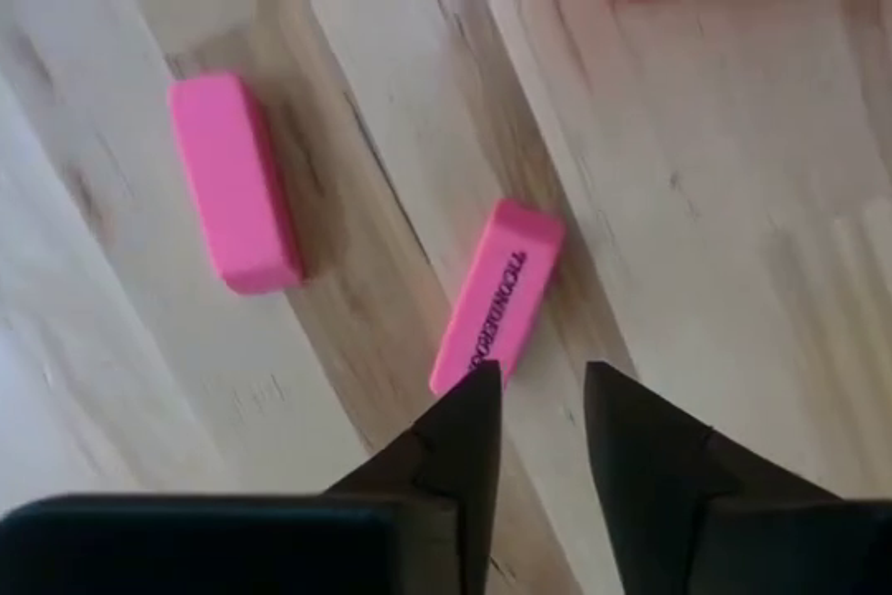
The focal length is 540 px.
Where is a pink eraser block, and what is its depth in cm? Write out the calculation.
Pixel: (220, 131)
Edges: (206, 76), (261, 291)
Span in the image = √((261 - 206)² + (291 - 76)²) = 222 px
Physical span ≈ 5.8 cm
Distance from the camera = focal length × physical span / span in the image = 540 × 5.8 / 222 = 14.1 cm
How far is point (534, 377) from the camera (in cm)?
16.6
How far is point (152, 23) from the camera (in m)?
0.146
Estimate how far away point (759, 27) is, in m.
0.147
